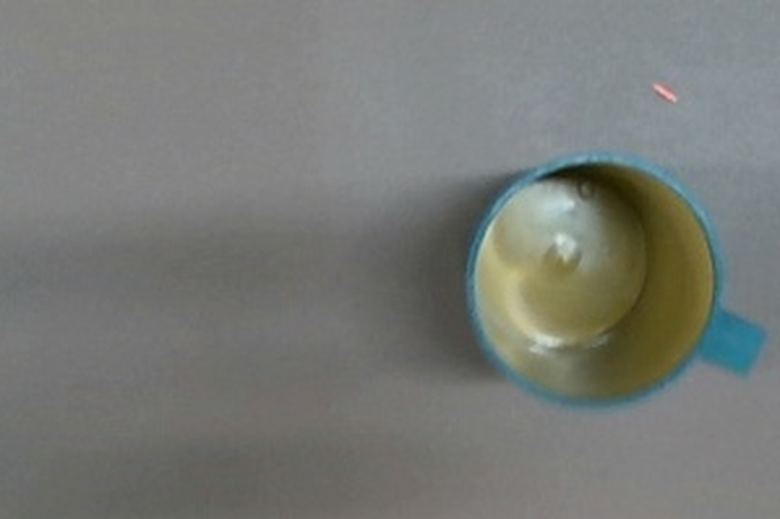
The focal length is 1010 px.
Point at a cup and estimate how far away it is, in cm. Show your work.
Position in the image: (596, 251)
Edges: (469, 310), (718, 250)
Size in the image = sqrt((718 - 469)^2 + (310 - 250)^2) = 256 px
True size ≈ 10.0 cm
Depth = focal length * true size / size in the image = 1010 * 10.0 / 256 = 39.5 cm
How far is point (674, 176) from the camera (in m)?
0.407
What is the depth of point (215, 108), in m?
0.404
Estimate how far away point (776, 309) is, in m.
0.416
